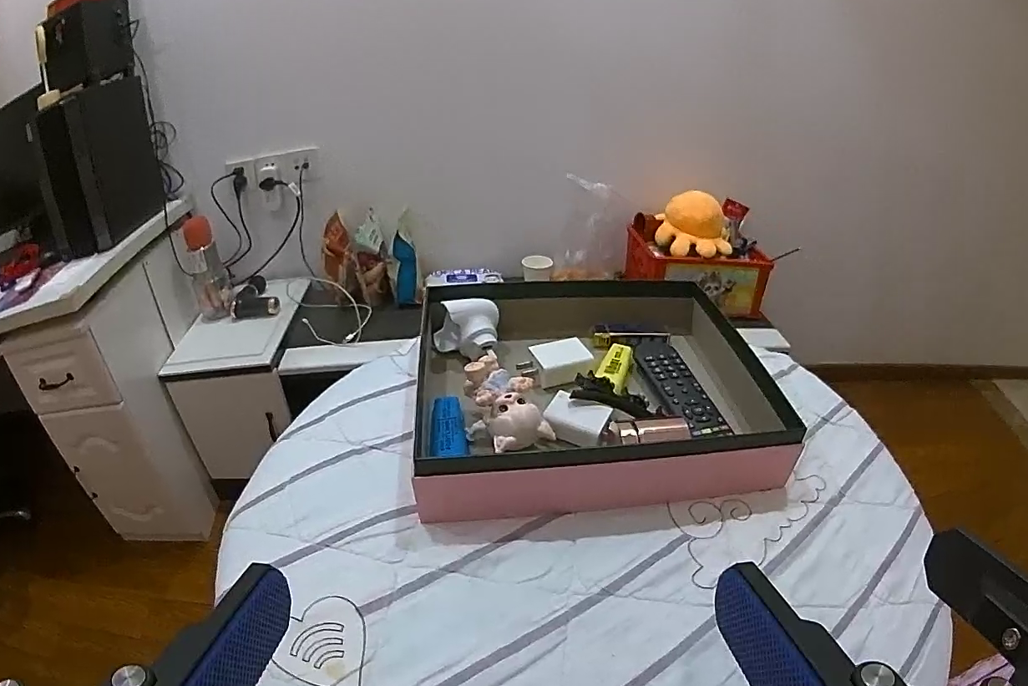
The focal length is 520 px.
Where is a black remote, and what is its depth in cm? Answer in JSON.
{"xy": [660, 364], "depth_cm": 44.9}
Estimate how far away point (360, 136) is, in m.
1.06
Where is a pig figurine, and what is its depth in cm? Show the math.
Location: (517, 424)
Endpoints: (487, 427), (541, 413)
Span in pixels = sqrt((541 - 487)^2 + (427 - 413)^2) = 56 px
Real span ≈ 4.1 cm
Depth = focal length * real span / span in pixels = 520 * 4.1 / 56 = 38.1 cm
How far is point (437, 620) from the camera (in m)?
0.29
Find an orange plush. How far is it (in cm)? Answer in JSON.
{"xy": [693, 217], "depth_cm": 106.0}
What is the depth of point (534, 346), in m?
0.46
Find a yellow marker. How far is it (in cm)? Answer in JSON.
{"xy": [615, 368], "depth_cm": 44.3}
